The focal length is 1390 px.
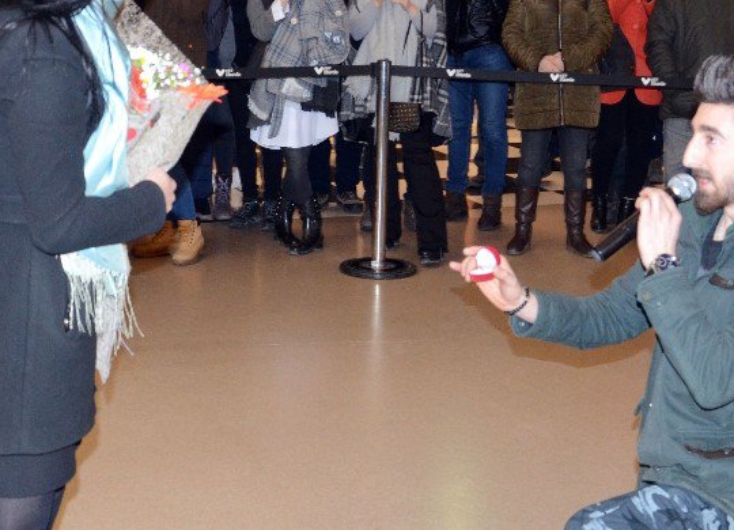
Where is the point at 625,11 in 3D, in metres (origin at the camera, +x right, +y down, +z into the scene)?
(1.52, -1.49, 8.06)

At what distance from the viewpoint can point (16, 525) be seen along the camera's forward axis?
2495 millimetres

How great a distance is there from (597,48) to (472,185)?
234 cm

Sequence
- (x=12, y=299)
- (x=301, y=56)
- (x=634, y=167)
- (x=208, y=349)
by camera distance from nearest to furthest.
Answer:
(x=12, y=299)
(x=208, y=349)
(x=301, y=56)
(x=634, y=167)

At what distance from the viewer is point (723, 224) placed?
2813mm

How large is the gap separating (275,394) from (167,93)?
2.63m

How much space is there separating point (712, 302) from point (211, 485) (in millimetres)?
1989

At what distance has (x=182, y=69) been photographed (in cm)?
260

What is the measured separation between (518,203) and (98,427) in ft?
11.1

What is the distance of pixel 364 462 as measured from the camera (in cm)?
444

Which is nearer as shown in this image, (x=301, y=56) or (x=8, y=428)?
(x=8, y=428)

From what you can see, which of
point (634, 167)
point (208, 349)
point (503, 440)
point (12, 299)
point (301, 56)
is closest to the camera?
point (12, 299)

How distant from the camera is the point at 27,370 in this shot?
7.89 ft

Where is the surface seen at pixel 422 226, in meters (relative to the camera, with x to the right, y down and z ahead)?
(0.28, -0.20, 7.07)

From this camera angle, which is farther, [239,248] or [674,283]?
[239,248]

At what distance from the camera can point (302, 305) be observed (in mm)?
6311

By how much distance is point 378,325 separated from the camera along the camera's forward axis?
601 centimetres

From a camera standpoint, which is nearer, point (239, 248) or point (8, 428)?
point (8, 428)

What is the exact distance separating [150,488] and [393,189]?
3.49 m

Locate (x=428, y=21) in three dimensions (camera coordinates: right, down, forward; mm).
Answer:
(317, -1254, 7103)

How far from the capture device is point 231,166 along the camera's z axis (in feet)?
26.8

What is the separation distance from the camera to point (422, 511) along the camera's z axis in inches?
160

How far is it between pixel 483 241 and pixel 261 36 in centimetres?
168
